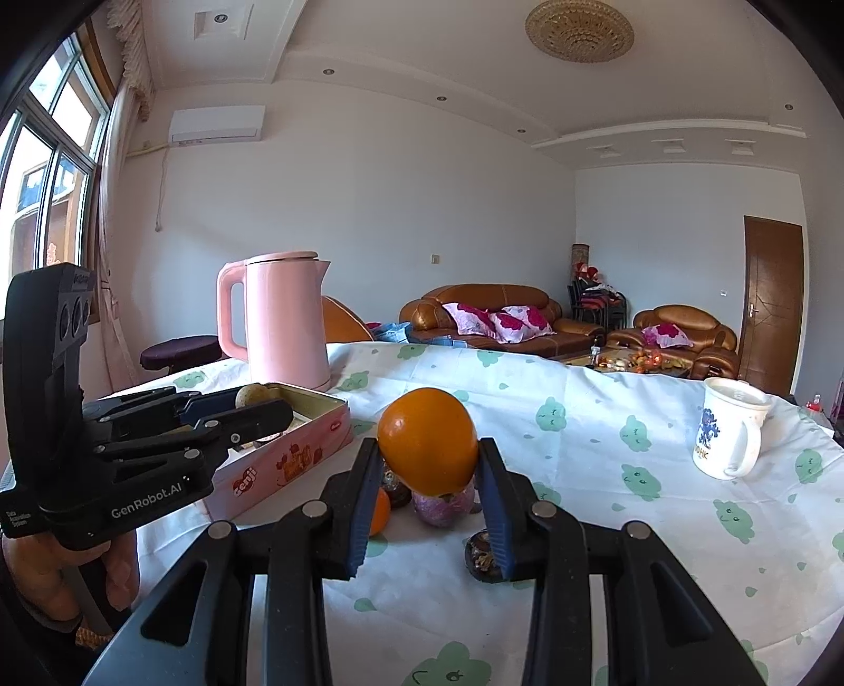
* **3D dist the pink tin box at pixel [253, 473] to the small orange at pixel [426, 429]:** 207 millimetres.
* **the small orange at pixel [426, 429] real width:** 33 millimetres.
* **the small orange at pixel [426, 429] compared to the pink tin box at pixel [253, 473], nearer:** The small orange.
